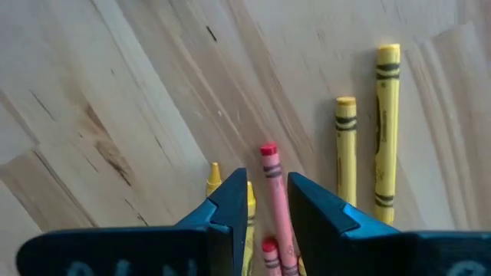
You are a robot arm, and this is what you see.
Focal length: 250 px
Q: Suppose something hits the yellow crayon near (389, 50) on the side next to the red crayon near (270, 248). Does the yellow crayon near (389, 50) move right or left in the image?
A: right
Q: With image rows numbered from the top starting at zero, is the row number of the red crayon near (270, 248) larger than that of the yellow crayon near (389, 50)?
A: yes
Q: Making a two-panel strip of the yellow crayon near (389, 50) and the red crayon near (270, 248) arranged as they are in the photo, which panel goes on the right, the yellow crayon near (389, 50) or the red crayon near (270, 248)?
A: the yellow crayon
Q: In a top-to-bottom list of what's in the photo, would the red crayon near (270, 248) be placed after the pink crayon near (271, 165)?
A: yes
